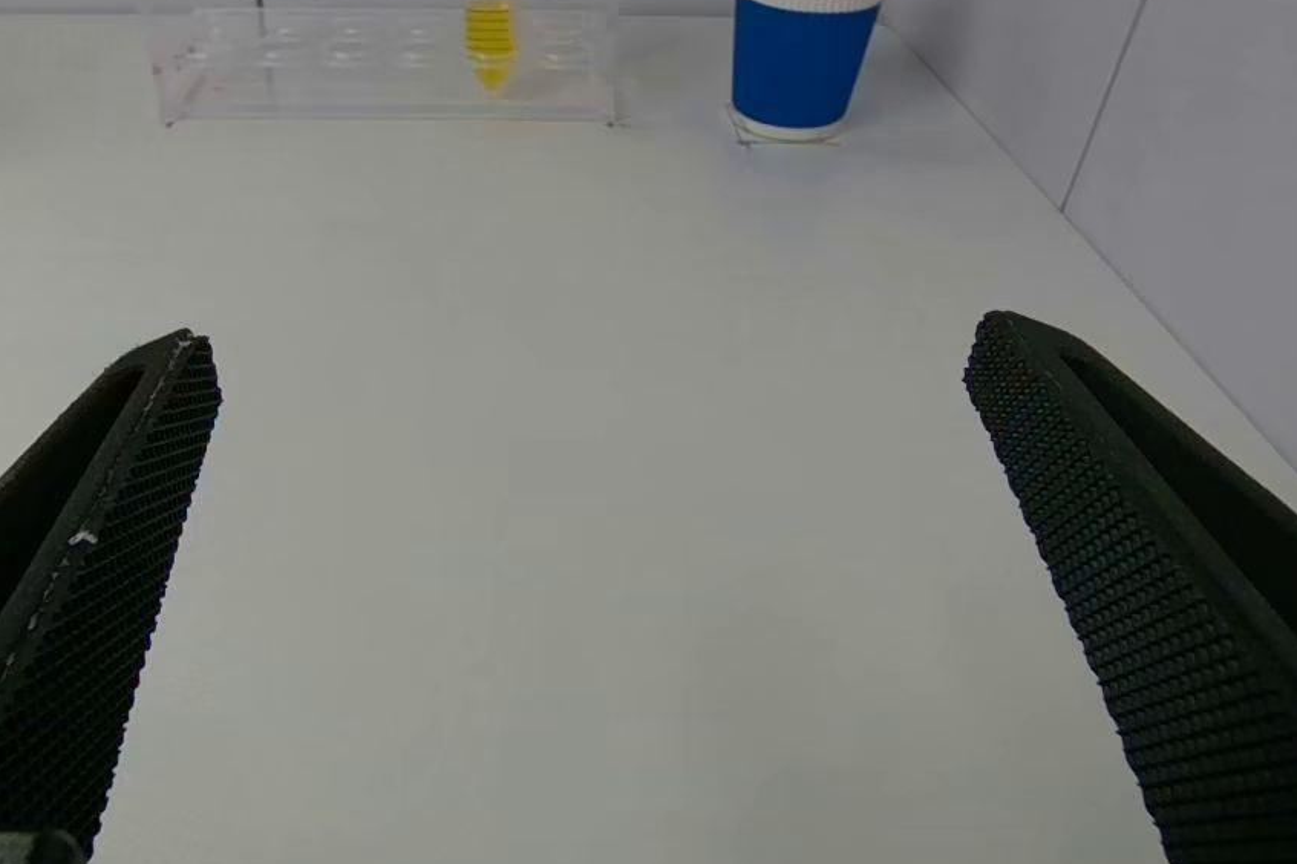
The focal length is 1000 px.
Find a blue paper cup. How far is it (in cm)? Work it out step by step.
Pixel: (810, 0)
Edges: (733, 27), (870, 32)
Apparent size = √((870 - 733)² + (32 - 27)²) = 137 px
Actual size ≈ 6.3 cm
Depth = focal length · actual size / apparent size = 1000 · 6.3 / 137 = 46.0 cm
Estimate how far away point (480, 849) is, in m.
0.22
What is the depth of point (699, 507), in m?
0.30
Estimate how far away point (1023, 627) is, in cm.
26.8
